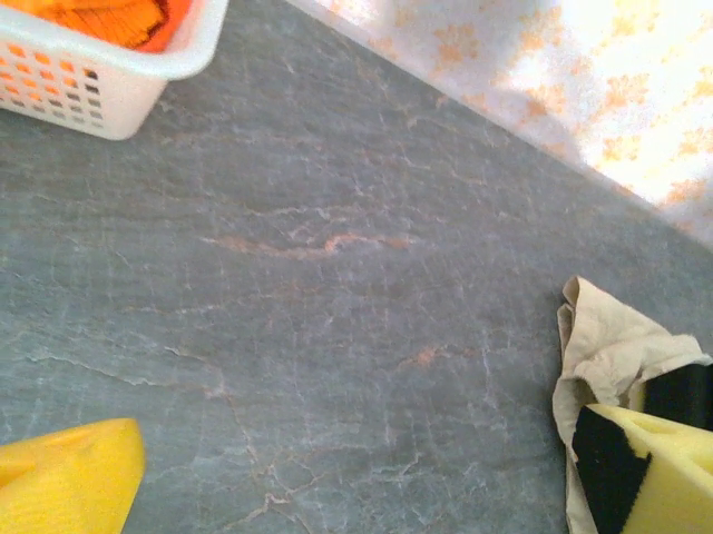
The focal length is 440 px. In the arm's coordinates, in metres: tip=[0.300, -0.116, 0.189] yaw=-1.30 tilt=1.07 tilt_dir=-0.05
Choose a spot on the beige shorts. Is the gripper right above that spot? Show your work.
Beige shorts: pixel (607, 356)
Spot straight below the gripper: (193, 486)
Offset right in the picture ≈ 0.312 m
Offset up in the picture ≈ 0.105 m
Picture right, in the arm's axes = (cos(yaw), sin(yaw)) = (cos(-1.30), sin(-1.30)) = (0.267, -0.964)
Picture up, in the arm's axes = (-sin(yaw), cos(yaw)) = (0.964, 0.267)
Move = offset right · picture right + offset up · picture up = 0.312 · (0.267, -0.964) + 0.105 · (0.964, 0.267) = (0.185, -0.273) m
Target = tip + move = (0.300, -0.116) + (0.185, -0.273) = (0.485, -0.389) m
Length of the move = √(0.185² + (-0.273)²) = 0.330 m
Lined up (within 0.02 m)? 0.330 ≥ 0.02, so no
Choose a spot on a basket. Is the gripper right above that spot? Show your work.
Basket: pixel (100, 78)
Spot straight below the gripper: (193, 486)
Offset right in the picture ≈ -0.094 m
Offset up in the picture ≈ 0.179 m
Picture right, in the arm's axes = (cos(yaw), sin(yaw)) = (cos(-1.30), sin(-1.30)) = (0.267, -0.964)
Picture up, in the arm's axes = (-sin(yaw), cos(yaw)) = (0.964, 0.267)
Move = offset right · picture right + offset up · picture up = -0.094 · (0.267, -0.964) + 0.179 · (0.964, 0.267) = (0.147, 0.138) m
Target = tip + move = (0.300, -0.116) + (0.147, 0.138) = (0.447, 0.022) m
Length of the move = √(0.147² + 0.138²) = 0.202 m
Lined up (within 0.02 m)? 0.202 ≥ 0.02, so no
